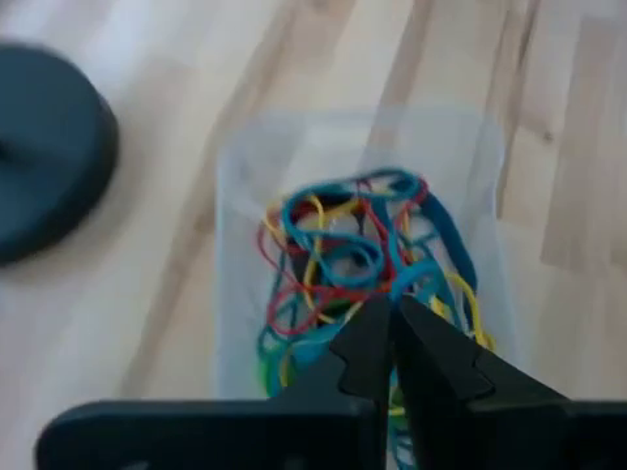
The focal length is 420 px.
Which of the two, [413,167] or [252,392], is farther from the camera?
[413,167]

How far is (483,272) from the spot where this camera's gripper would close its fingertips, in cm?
17.3

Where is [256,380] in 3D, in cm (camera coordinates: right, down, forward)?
(-3.2, 8.4, 24.6)

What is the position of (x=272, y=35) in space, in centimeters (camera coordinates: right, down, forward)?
(-3.0, -15.1, 32.5)

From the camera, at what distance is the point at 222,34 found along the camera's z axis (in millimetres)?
328

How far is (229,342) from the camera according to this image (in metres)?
0.26

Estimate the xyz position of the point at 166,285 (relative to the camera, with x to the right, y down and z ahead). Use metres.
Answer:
(-0.089, 0.031, 0.269)

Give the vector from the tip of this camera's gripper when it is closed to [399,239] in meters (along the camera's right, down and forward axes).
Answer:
(0.026, -0.018, 0.118)

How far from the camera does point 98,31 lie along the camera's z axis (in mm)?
334

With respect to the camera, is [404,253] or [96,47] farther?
[96,47]

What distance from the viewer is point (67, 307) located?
268 millimetres

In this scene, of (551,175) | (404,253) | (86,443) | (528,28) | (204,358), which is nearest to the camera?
(86,443)

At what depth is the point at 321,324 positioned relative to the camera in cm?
21.9

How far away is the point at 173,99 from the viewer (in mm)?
312

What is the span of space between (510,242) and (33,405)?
0.30 metres

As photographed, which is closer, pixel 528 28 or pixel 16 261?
pixel 16 261

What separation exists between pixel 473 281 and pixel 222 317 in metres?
0.15

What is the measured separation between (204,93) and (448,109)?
17.6 cm

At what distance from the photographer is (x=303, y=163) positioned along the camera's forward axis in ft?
0.95

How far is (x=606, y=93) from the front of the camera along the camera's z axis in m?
0.29

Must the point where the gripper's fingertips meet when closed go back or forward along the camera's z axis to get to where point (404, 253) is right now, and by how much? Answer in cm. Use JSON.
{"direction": "forward", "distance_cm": 11.7}

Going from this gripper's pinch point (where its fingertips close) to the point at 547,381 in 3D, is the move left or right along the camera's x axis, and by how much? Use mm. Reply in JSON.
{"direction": "right", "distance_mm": 117}

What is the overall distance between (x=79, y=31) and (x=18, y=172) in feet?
0.44

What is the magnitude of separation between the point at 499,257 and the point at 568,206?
6.2 cm

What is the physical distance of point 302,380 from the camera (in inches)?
2.51

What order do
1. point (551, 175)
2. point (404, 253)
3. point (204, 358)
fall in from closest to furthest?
point (404, 253)
point (204, 358)
point (551, 175)
